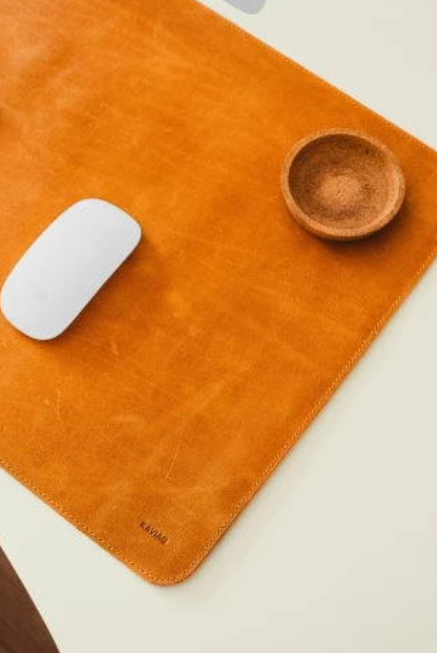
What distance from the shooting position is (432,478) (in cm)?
76

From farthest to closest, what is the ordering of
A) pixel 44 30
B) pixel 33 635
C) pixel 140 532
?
pixel 33 635
pixel 44 30
pixel 140 532

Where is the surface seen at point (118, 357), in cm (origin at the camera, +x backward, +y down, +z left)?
(-76, 3, 8)

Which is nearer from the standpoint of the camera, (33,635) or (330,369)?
(330,369)

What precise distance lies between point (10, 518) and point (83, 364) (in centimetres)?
13

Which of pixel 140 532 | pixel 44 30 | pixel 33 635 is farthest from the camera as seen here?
pixel 33 635

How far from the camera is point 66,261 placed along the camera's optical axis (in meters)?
0.75

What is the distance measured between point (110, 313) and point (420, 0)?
1.44ft

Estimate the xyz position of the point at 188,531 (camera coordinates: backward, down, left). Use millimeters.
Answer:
(-730, 160, 24)

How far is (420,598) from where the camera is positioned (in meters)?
0.74

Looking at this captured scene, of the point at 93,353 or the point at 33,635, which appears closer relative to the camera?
the point at 93,353

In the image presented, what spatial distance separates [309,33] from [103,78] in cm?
21

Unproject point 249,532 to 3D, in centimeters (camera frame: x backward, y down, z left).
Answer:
(-74, 16, -2)

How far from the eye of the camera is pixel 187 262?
31.2 inches

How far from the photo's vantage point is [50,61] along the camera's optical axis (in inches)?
33.3

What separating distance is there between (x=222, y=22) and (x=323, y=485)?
45 cm

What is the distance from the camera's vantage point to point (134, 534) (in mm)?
727

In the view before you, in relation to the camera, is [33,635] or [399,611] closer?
[399,611]

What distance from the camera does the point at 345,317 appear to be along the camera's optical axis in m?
0.79

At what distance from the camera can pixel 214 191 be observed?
0.82 meters

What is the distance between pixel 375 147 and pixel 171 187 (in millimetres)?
185

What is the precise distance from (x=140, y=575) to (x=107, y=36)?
49 centimetres

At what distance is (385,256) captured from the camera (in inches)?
31.9
